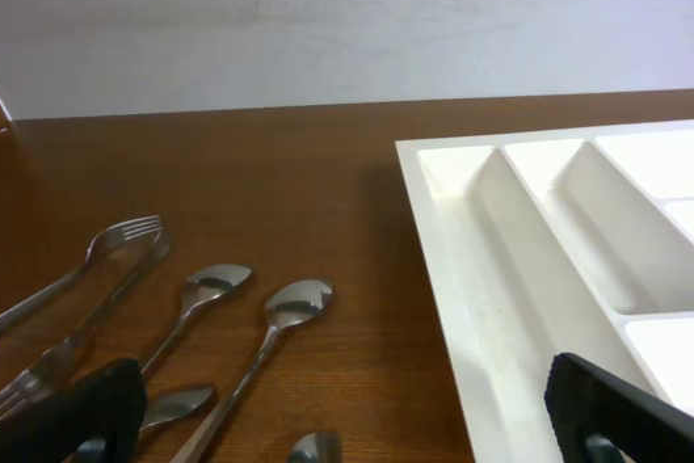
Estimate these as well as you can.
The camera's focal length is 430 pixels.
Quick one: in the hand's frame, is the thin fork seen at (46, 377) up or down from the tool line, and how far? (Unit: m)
0.142 down
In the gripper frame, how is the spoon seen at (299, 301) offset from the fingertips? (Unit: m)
0.037 left, 0.117 down, 0.192 forward
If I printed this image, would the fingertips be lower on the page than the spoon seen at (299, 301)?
yes
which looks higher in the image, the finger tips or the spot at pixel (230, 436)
the finger tips
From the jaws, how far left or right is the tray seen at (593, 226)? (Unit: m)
0.210 right
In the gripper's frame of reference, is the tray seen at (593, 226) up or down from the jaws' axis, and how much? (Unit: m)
0.087 down
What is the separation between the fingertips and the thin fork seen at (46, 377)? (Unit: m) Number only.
0.283
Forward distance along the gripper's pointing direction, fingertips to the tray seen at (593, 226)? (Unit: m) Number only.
0.258
